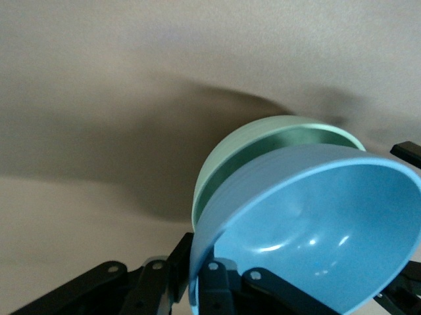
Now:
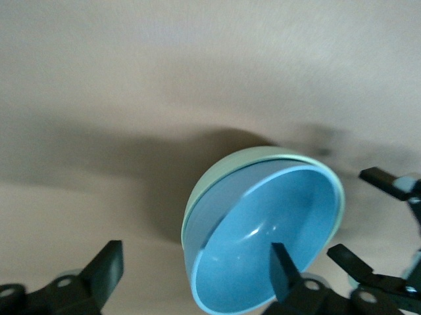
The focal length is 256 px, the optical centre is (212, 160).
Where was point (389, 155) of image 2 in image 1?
[405, 126]
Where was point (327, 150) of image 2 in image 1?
[342, 119]
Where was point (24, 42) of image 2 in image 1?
out of view
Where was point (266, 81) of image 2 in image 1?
[282, 36]
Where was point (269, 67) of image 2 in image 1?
[287, 18]
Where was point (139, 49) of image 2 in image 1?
out of view
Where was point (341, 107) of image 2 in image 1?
[362, 69]
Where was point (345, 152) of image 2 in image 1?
[361, 121]
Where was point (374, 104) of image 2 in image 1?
[398, 67]
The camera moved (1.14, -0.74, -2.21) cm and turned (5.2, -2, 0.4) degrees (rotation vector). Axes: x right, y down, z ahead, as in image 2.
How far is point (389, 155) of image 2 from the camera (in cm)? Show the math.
Match in image 1: (405, 126)
Lens distortion: small
Without the rotation = (405, 126) rotated by (-5.2, 2, -0.4) degrees = (418, 147)
Shift in x = 418 − 389 = 29 px
Pixels from centre = 418 − 212 = 206 px
Depth = (focal length × move right − pixels from centre × move ahead) ÷ shift = (256 × 1.14 − 206 × (-2.21)) ÷ 29 = (291.84 − (-455.26)) ÷ 29 = 747.1 ÷ 29 = 25.8 cm
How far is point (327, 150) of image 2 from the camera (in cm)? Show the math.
Match in image 1: (342, 119)
Lens distortion: small
Without the rotation = (342, 119) rotated by (-5.2, 2, -0.4) degrees = (352, 141)
Shift in x = 352 − 327 = 25 px
Pixels from centre = 352 − 212 = 140 px
Depth = (focal length × move right − pixels from centre × move ahead) ÷ shift = (256 × 1.14 − 140 × (-2.21)) ÷ 25 = (291.84 − (-309.4)) ÷ 25 = 601.24 ÷ 25 = 24.0 cm
